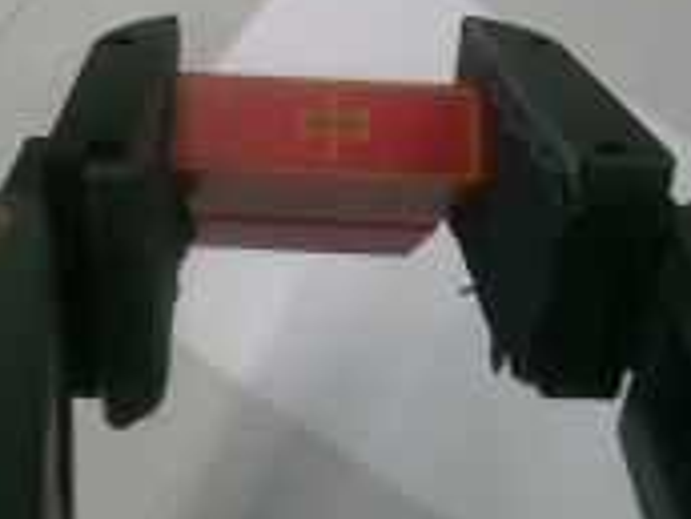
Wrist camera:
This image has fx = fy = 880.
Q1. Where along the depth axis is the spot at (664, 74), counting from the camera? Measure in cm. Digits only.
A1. 22.0

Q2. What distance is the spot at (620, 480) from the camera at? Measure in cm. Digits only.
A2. 19.2

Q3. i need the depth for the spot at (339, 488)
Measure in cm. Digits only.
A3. 18.2

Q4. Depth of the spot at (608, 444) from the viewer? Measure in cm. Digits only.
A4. 19.4

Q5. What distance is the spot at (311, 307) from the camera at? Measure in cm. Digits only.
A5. 19.1

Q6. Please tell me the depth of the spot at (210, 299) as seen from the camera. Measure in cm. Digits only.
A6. 18.8

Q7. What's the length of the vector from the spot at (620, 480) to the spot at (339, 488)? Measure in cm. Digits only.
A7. 5.9

